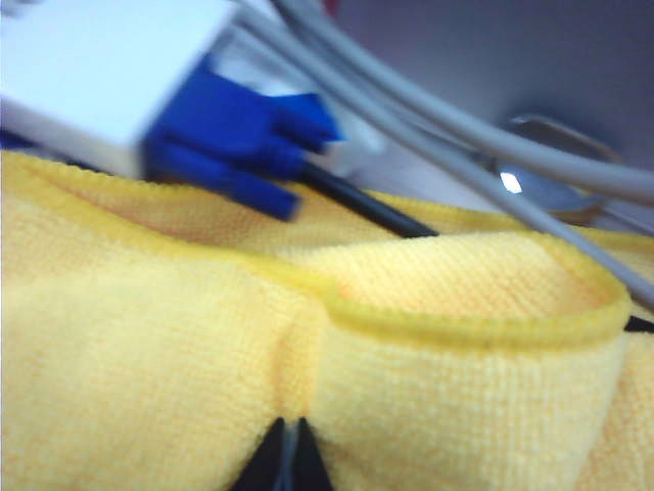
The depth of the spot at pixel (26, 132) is 10.7 cm.
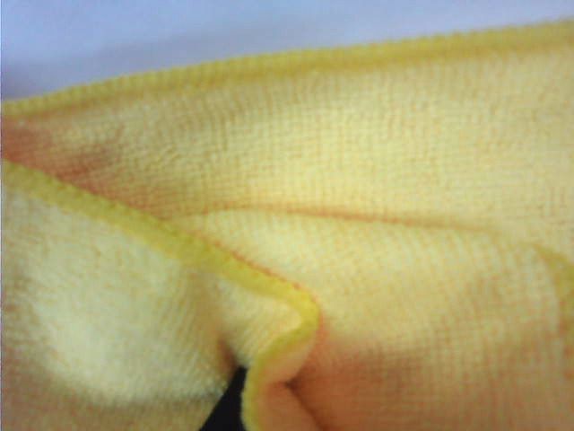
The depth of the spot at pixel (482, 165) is 8.6 cm.
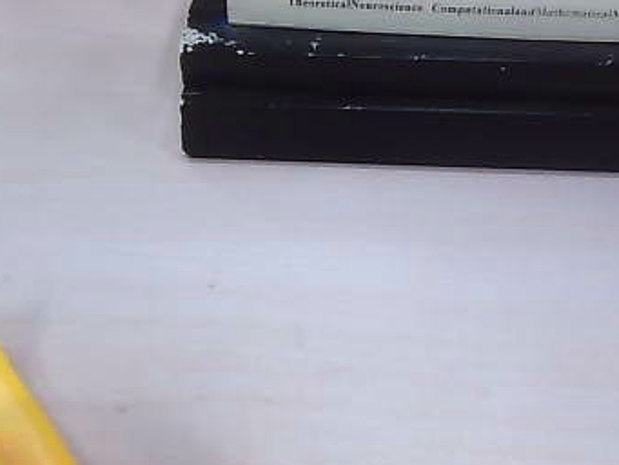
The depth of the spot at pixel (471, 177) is 36.3 cm.
